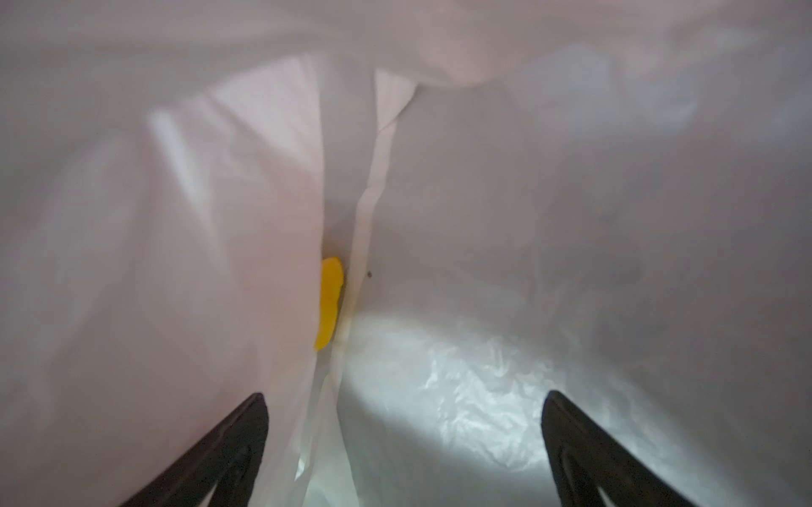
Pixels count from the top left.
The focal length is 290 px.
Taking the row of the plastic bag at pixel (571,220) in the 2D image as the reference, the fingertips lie below it.
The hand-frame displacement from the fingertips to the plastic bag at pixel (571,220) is 3 inches to the right, 2 inches up and 2 inches forward.
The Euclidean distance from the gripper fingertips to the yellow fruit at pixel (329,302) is 4 inches.
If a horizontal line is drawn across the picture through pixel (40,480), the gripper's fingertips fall above it.
